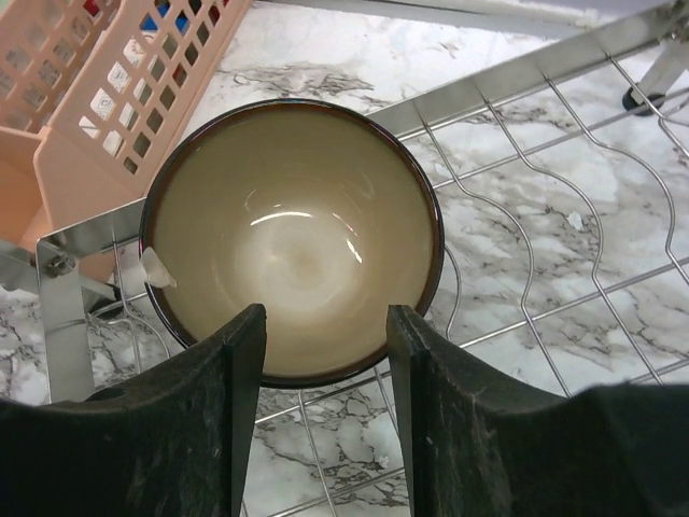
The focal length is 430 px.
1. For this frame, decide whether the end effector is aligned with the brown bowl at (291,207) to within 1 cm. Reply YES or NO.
NO.
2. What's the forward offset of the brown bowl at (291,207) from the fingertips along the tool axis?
64 mm.
